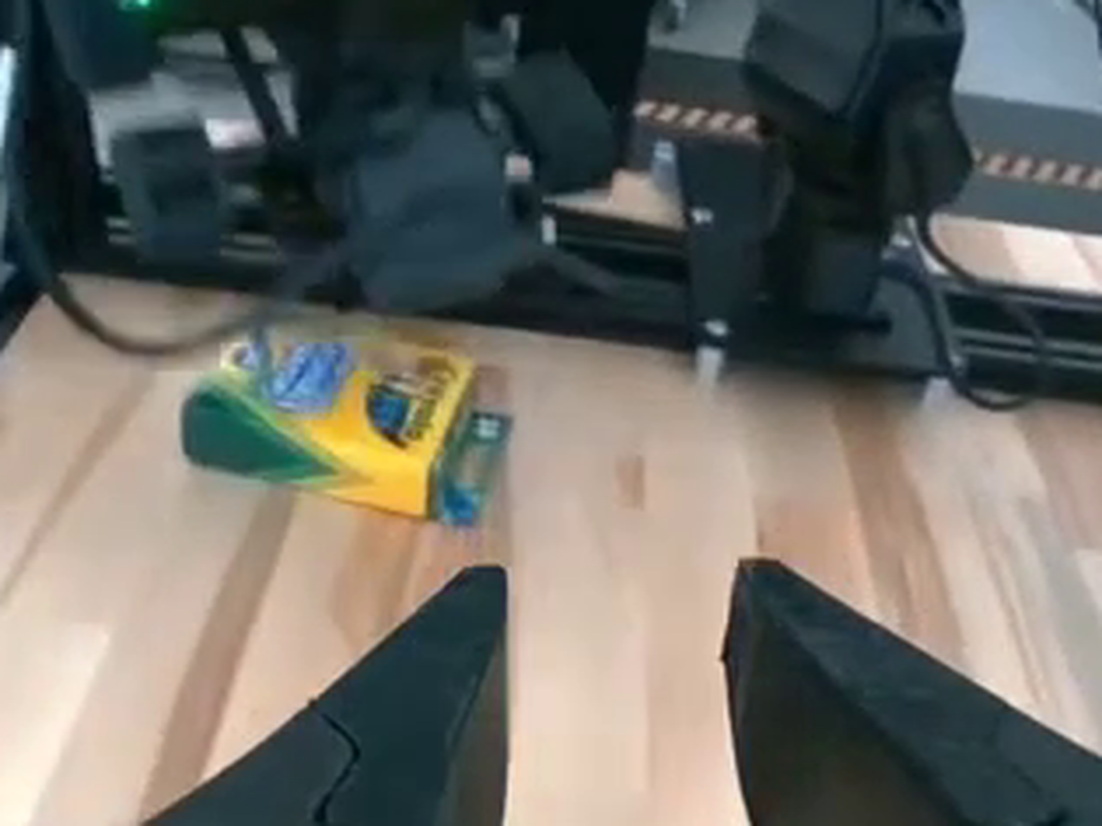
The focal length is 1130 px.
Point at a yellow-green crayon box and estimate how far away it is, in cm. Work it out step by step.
Pixel: (341, 414)
Edge pixels: (205, 378), (500, 450)
Size in pixels = sqrt((500 - 205)^2 + (450 - 378)^2) = 304 px
Actual size: about 12.0 cm
Distance = focal length * actual size / size in pixels = 1130 * 12.0 / 304 = 44.6 cm
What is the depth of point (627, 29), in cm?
84.4
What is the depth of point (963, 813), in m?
0.061
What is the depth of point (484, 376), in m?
0.507
